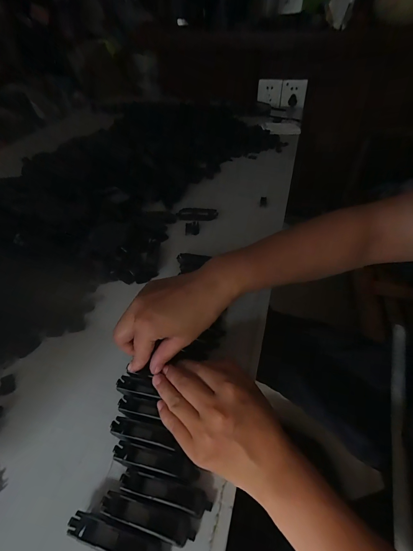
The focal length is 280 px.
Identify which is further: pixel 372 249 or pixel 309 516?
pixel 372 249

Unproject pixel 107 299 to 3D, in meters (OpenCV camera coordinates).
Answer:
(-0.136, 0.034, 0.388)

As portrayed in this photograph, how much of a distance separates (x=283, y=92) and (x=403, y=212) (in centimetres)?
96.4

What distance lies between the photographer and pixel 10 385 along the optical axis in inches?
11.93

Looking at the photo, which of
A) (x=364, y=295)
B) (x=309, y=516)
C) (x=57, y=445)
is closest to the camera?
(x=309, y=516)

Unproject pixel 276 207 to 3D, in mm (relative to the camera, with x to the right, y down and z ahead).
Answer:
(136, -131, 545)

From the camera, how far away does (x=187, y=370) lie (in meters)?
0.264

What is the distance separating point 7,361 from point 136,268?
192 millimetres

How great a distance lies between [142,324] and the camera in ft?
0.805

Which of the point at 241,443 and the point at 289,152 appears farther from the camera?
the point at 289,152

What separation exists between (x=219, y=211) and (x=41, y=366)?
1.204 feet

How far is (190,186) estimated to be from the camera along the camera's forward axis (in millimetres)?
593

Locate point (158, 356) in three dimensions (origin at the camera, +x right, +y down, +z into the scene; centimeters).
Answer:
(-4.7, 7.9, 27.5)

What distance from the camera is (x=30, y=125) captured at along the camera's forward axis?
2.054 meters

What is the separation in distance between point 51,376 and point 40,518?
125 mm

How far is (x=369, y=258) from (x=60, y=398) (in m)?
0.359

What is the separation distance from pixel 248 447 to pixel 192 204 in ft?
1.327

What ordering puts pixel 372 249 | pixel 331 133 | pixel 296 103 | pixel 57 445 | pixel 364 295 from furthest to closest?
pixel 331 133, pixel 296 103, pixel 364 295, pixel 372 249, pixel 57 445

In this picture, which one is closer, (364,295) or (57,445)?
(57,445)

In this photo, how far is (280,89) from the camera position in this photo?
1.013 m

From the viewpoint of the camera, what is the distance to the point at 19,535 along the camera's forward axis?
8.60 inches

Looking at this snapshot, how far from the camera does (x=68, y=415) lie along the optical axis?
0.281 m

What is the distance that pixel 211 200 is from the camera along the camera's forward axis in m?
0.538
